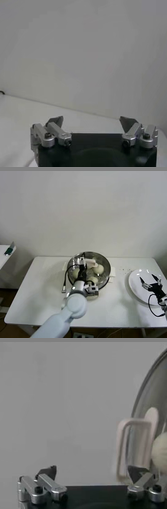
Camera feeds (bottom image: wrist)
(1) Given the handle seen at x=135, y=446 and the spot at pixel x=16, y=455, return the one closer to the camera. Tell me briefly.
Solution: The handle seen at x=135, y=446 is closer.
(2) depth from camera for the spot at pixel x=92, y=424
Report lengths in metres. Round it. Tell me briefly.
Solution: I'd estimate 0.54 meters.
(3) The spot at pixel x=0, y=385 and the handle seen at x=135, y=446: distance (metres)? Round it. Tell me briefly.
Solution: They're about 0.42 meters apart.
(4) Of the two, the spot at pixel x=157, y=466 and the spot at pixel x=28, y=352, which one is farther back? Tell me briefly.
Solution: The spot at pixel x=28, y=352 is farther.
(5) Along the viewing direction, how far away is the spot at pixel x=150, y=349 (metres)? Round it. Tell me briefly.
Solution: Roughly 0.56 meters.
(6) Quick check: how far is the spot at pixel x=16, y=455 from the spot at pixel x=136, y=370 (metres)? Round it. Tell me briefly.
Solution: approx 0.45 meters
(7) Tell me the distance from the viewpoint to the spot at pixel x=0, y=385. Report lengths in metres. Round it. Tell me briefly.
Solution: Around 0.52 meters.
